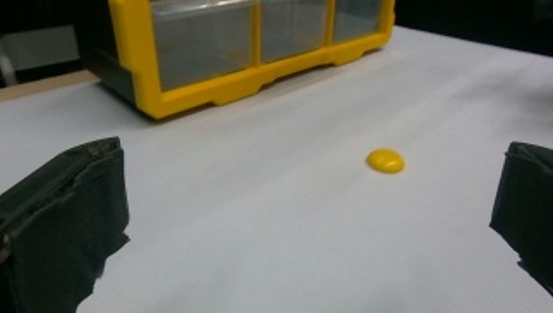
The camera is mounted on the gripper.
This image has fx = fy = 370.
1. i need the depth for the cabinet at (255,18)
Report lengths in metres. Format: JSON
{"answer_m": 0.373}
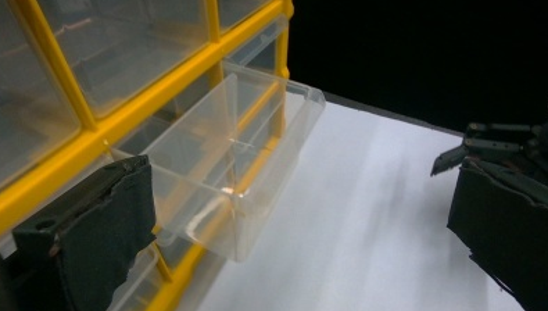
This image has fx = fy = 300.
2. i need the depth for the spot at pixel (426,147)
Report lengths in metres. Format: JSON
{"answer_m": 0.479}
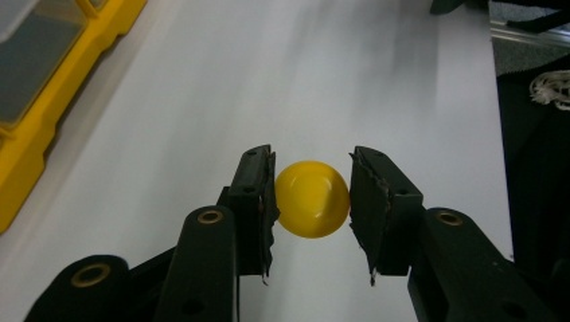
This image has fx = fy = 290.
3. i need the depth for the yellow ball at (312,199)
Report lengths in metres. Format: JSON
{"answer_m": 0.090}
